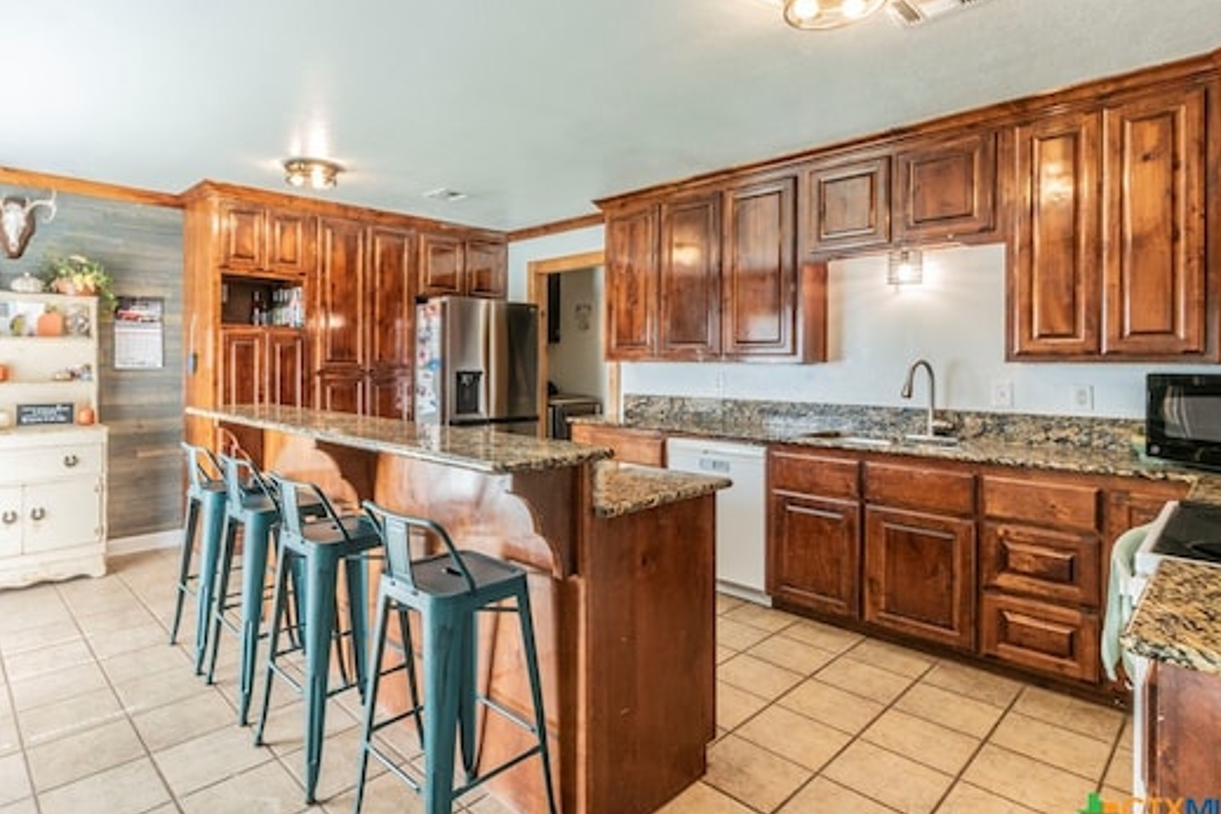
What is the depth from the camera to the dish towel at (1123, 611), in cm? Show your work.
Edge pixels: (1131, 528), (1111, 682)
Physical size across the view ≈ 39.2 cm
Size in the image = √((1131 - 1111)² + (682 - 528)²) = 155 px
Focal length ≈ 690 px
Distance = focal length · physical size / size in the image = 690 · 39.2 / 155 = 174.5 cm
